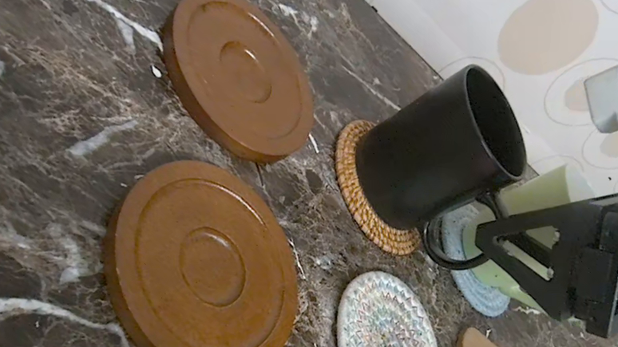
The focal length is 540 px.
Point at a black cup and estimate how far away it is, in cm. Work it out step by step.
Location: (443, 154)
Edges: (363, 191), (513, 112)
Size in the image = √((513 - 363)² + (191 - 112)²) = 170 px
Physical size ≈ 12.3 cm
Distance = focal length × physical size / size in the image = 540 × 12.3 / 170 = 39.1 cm
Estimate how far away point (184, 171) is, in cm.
27.9
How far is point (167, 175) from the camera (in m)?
0.270
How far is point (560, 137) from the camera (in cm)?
73.0
